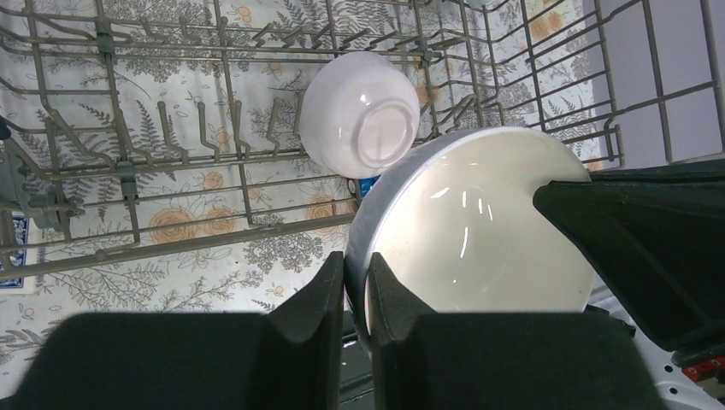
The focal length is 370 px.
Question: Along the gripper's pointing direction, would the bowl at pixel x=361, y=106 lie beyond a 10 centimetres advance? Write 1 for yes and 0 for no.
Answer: 1

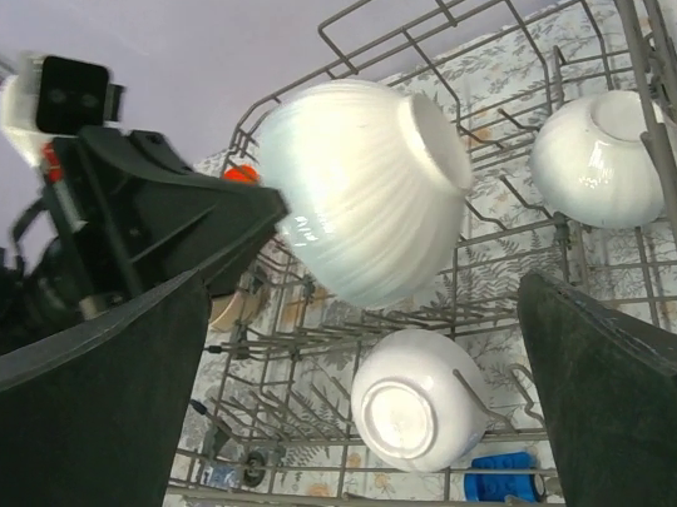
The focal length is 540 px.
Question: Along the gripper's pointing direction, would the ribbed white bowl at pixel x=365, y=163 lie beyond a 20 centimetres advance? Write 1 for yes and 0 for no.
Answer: 0

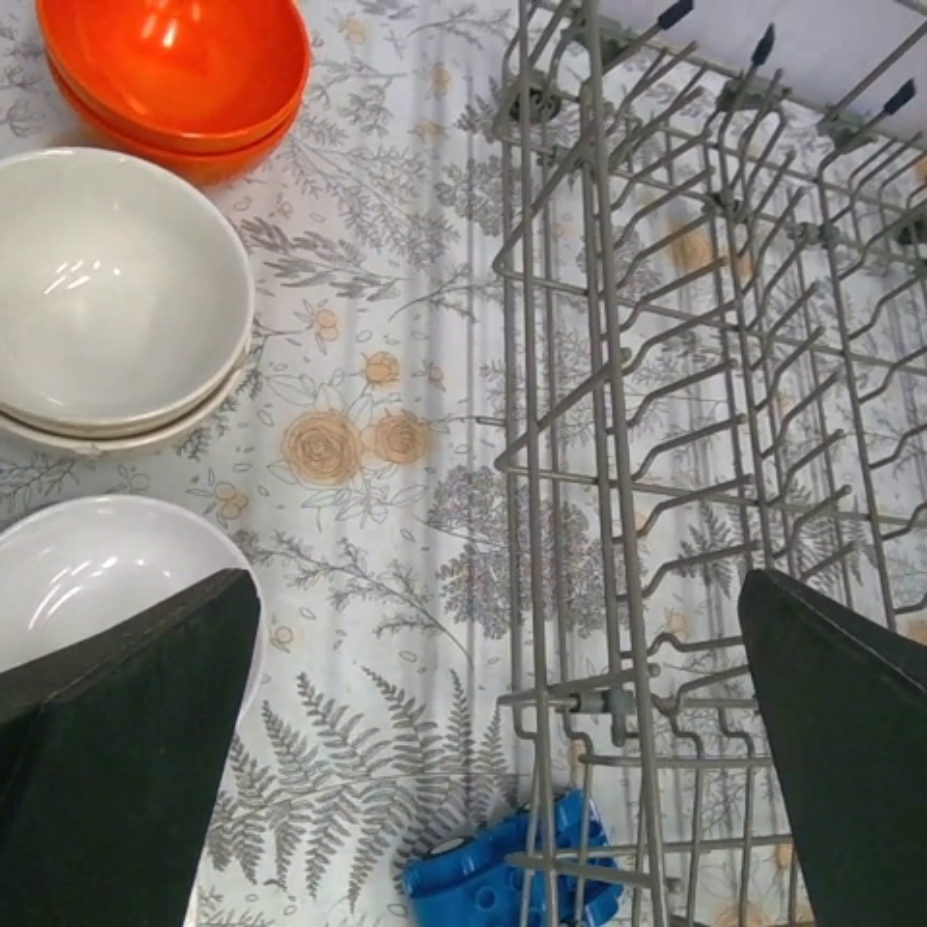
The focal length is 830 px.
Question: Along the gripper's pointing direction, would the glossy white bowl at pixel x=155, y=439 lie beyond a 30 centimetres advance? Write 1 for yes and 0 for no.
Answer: 0

